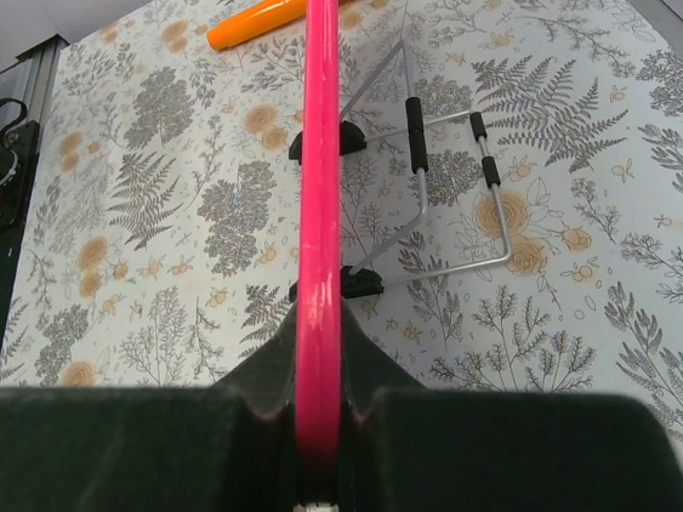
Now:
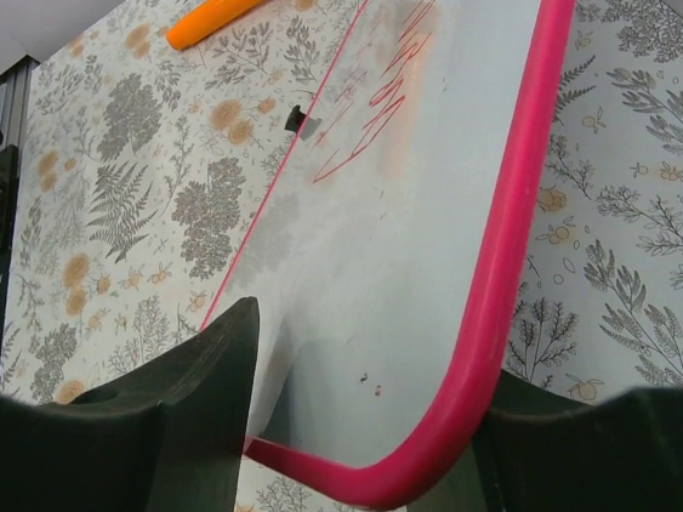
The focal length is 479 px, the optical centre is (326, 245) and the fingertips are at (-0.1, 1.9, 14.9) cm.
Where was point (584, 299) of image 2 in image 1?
[602, 335]
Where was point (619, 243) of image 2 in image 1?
[639, 287]
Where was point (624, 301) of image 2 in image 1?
[640, 342]
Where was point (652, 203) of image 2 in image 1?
[673, 253]
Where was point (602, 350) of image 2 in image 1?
[617, 385]
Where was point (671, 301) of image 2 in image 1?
out of view
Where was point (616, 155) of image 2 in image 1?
[642, 205]
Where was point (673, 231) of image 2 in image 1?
out of view
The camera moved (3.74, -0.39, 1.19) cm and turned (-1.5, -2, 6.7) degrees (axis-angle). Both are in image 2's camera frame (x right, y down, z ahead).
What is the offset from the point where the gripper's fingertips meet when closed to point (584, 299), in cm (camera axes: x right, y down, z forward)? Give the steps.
Same point in image 1: (602, 335)
Lens distortion: small
Corrected for the turn = (602, 335) rotated by (1.5, 2, -6.7) degrees = (632, 290)
Disparity in x = 632 − 584 = 48 px
Pixels from centre = 632 − 326 = 306 px
Depth = (focal length × move right − pixels from centre × move ahead) ÷ disparity = (479 × 3.74 − 306 × 1.19) ÷ 48 = (1791.46 − 364.14) ÷ 48 = 1427.32 ÷ 48 = 29.7 cm
Right of the camera ≈ 16.1 cm
Down from the camera ≈ 3.4 cm
From the fingertips = (right, down, depth) − fingertips = (16.1, 3.4, 29.7) − (-0.1, 1.9, 14.9) = (16.2, 1.5, 14.8) cm
Would the fingertips close on that exact spot? no
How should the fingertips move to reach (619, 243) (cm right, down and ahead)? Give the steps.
Same point in image 1: (639, 287)
Lens distortion: small
Corrected for the turn = (639, 287) rotated by (1.5, 2, -6.7) degrees = (665, 237)
Disparity in x = 665 − 619 = 46 px
Pixels from centre = 665 − 326 = 339 px
Depth = (focal length × move right − pixels from centre × move ahead) ÷ disparity = (479 × 3.74 − 339 × 1.19) ÷ 46 = (1791.46 − 403.41) ÷ 46 = 1388.05 ÷ 46 = 30.2 cm
Right of the camera ≈ 18.7 cm
Down from the camera ≈ -0.2 cm
From the fingertips = (right, down, depth) − fingertips = (18.7, -0.2, 30.2) − (-0.1, 1.9, 14.9) = (18.8, -2.1, 15.3) cm
Would the fingertips close on that exact spot? no
